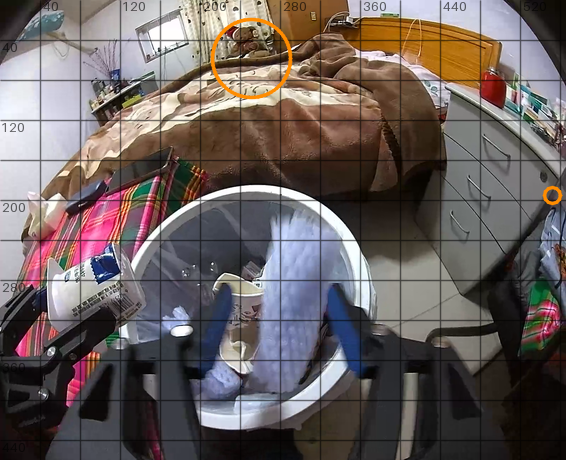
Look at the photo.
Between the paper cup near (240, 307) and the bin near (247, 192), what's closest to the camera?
The paper cup
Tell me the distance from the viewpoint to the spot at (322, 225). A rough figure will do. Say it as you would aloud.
Two hundred five millimetres
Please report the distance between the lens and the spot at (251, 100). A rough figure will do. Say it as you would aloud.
Five hundred thirty-eight millimetres
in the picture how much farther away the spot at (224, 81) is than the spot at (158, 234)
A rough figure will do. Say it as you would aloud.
Six hundred fifty-eight millimetres
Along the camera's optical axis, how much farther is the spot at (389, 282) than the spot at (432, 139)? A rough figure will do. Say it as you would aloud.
One hundred eighty-three millimetres
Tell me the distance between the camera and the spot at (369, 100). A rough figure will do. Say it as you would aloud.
Four hundred ninety-three millimetres
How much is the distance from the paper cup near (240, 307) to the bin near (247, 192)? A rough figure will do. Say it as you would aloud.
One hundred twenty-five millimetres
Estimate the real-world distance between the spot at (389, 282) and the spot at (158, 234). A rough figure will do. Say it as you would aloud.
Six hundred seventy-five millimetres
